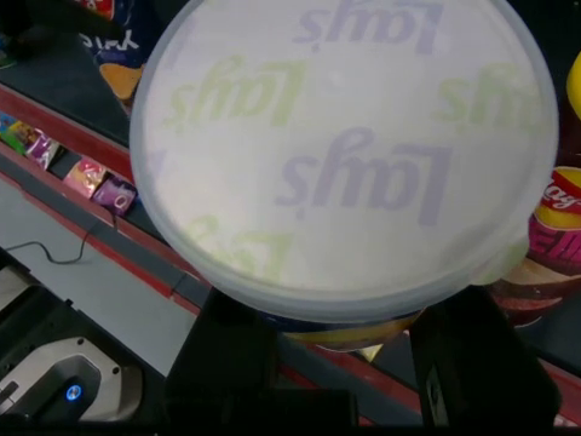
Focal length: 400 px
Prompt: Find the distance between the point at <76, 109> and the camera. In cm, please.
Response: It's roughly 52.0 cm from the lens.

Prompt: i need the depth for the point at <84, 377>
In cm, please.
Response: Depth: 44.4 cm.

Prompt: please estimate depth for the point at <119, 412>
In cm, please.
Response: 40.7 cm, roughly.

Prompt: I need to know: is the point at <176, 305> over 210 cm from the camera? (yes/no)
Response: no

